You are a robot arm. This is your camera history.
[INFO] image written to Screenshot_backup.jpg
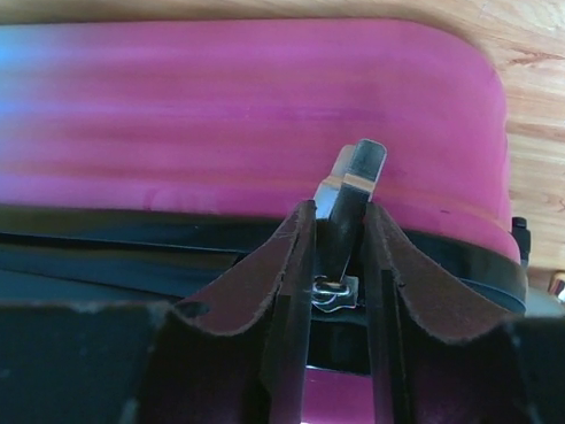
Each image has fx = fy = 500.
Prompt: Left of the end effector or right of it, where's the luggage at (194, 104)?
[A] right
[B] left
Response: B

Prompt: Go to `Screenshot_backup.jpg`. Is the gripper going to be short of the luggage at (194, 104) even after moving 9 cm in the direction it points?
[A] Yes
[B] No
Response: B

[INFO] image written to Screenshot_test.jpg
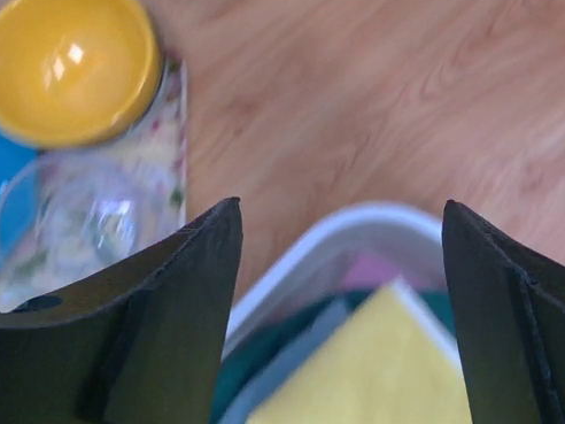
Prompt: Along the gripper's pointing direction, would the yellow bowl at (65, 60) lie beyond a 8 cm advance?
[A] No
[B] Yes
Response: B

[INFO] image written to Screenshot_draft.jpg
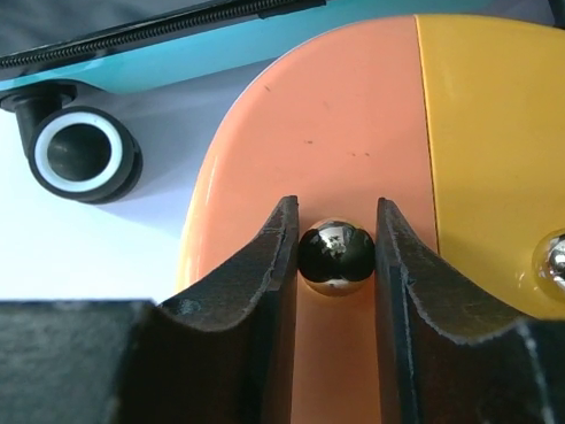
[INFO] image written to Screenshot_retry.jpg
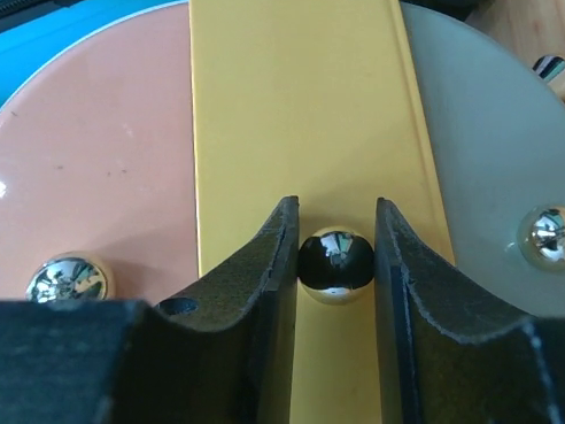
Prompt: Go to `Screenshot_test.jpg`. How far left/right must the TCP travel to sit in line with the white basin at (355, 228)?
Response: 0.7 cm to the right

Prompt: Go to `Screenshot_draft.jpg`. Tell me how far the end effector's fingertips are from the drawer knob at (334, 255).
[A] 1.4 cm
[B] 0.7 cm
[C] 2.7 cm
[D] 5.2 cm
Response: C

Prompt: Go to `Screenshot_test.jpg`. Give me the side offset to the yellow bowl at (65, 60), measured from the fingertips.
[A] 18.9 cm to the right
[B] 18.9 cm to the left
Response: B

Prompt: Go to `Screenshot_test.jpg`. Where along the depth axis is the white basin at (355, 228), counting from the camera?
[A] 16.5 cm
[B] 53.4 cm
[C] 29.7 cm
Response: C

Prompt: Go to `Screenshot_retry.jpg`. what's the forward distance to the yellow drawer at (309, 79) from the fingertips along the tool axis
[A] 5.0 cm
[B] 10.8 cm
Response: A

